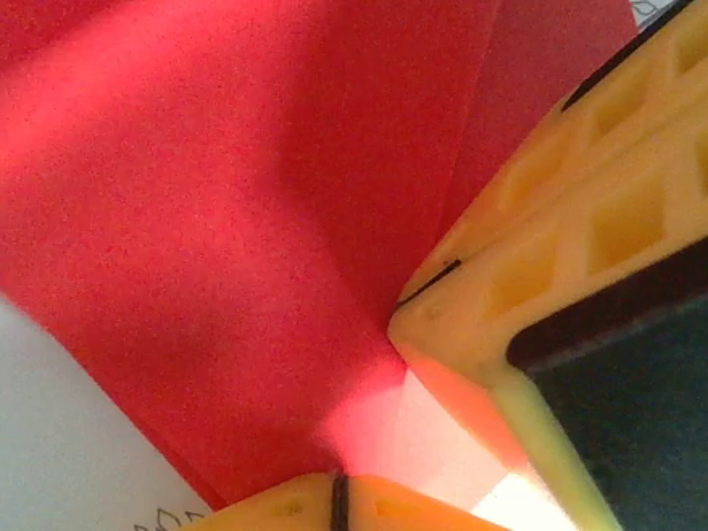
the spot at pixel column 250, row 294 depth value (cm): 8.0
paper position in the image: column 208, row 175
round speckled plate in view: No
